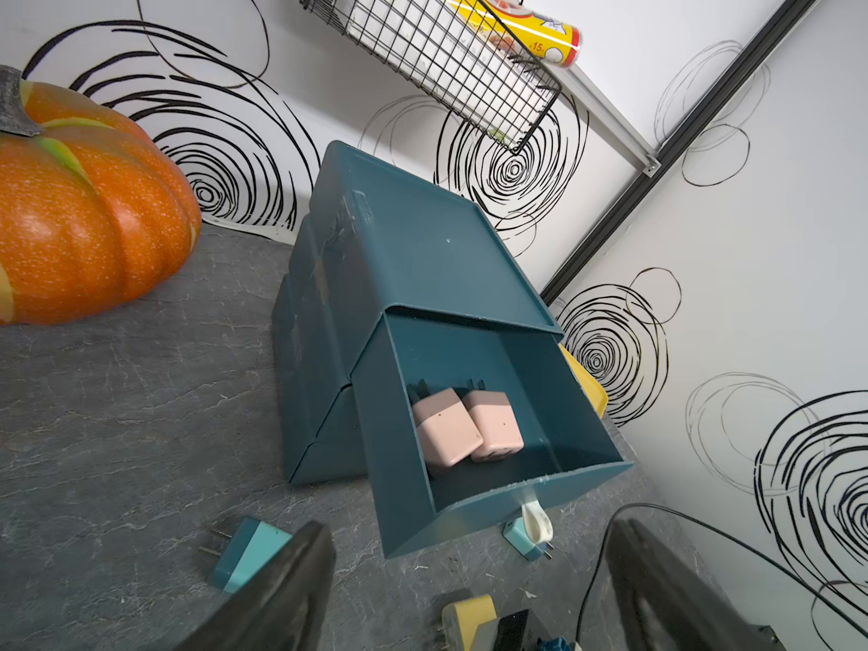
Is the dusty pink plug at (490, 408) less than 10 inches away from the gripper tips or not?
yep
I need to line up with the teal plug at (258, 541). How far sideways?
6.3 inches left
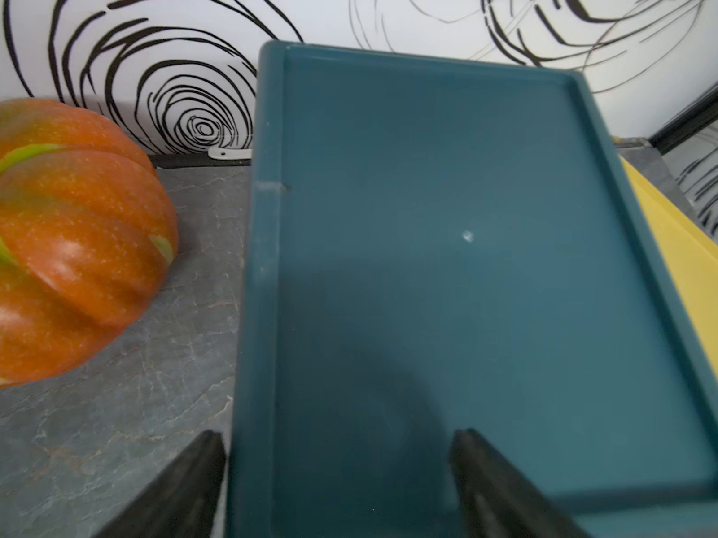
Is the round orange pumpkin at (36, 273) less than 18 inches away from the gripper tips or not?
yep
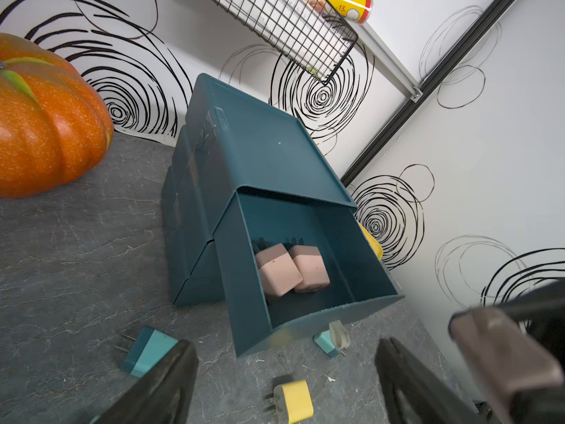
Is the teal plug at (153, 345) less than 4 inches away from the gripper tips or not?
nope
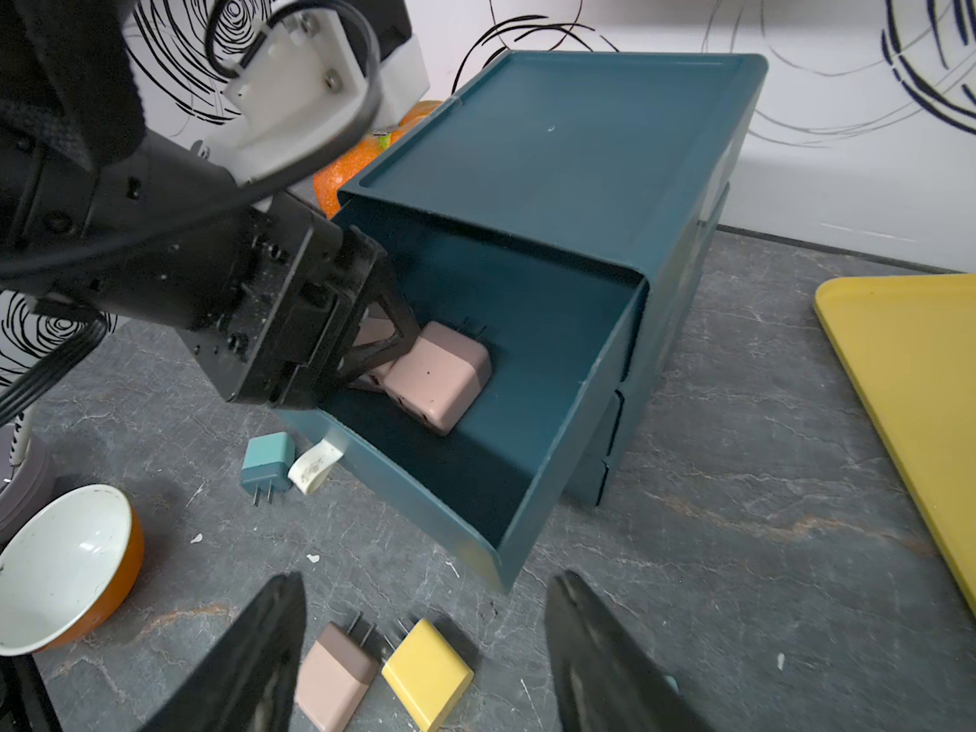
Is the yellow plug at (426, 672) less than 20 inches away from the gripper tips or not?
yep
